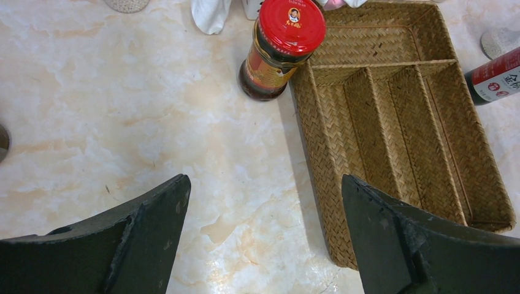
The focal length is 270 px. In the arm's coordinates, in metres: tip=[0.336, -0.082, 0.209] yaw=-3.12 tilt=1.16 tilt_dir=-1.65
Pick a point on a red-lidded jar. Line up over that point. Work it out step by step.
Red-lidded jar: at (289, 24)
Where the gripper would land: (227, 204)
Gap right in the image ≈ 0.034 m
Gap up in the image ≈ 0.153 m
Image right, in the arm's axes = (cos(yaw), sin(yaw)) = (cos(-3.12), sin(-3.12)) = (-1.000, -0.022)
Image up, in the arm's axes = (-sin(yaw), cos(yaw)) = (0.022, -1.000)
Move = gap right × image right + gap up × image up = 0.034 × (-1.000, -0.022) + 0.153 × (0.022, -1.000) = (-0.031, -0.154) m
New position = tip + move = (0.336, -0.082) + (-0.031, -0.154) = (0.305, -0.236) m
Distance to move = √((-0.031)² + (-0.154)²) = 0.157 m
Lined up before moving (within 0.02 m)? 0.157 ≥ 0.02, so no
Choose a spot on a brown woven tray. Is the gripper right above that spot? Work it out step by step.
Brown woven tray: at (392, 128)
Where the gripper would land: (227, 204)
Gap right in the image ≈ 0.252 m
Gap up in the image ≈ 0.121 m
Image right, in the arm's axes = (cos(yaw), sin(yaw)) = (cos(-3.12), sin(-3.12)) = (-1.000, -0.022)
Image up, in the arm's axes = (-sin(yaw), cos(yaw)) = (0.022, -1.000)
Move = gap right × image right + gap up × image up = 0.252 × (-1.000, -0.022) + 0.121 × (0.022, -1.000) = (-0.249, -0.127) m
New position = tip + move = (0.336, -0.082) + (-0.249, -0.127) = (0.087, -0.209) m
Distance to move = √((-0.249)² + (-0.127)²) = 0.280 m
Lined up (within 0.02 m)? 0.280 ≥ 0.02, so no
